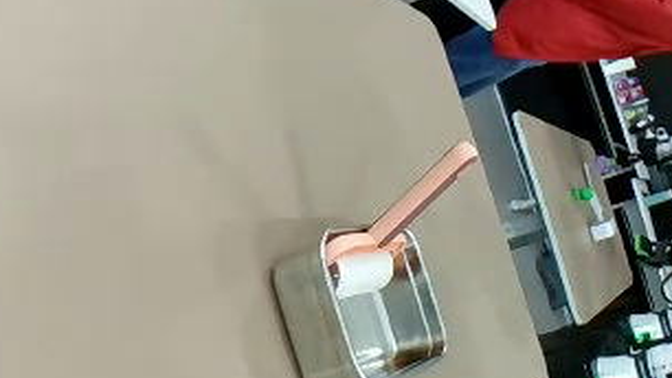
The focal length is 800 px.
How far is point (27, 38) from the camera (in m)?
0.413
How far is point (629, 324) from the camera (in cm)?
253.6
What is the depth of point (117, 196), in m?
0.461
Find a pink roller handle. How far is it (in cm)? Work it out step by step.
Location: (451, 165)
Edges: (374, 239), (473, 145)
Size in the image = sqrt((473 - 374)**2 + (239 - 145)**2) = 137 px
Real size ~ 10.7 cm
Distance = focal length * real size / size in the image = 800 * 10.7 / 137 = 62.5 cm
